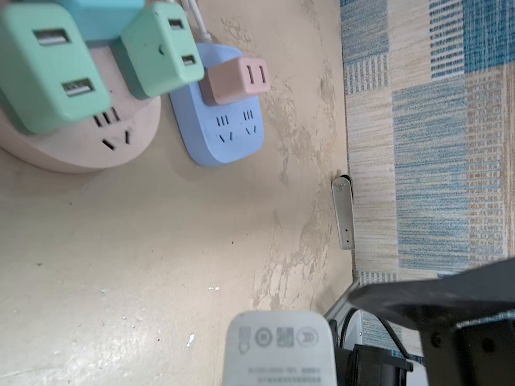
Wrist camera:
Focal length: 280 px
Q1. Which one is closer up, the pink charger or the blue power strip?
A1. the pink charger

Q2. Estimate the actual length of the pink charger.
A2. 6 centimeters

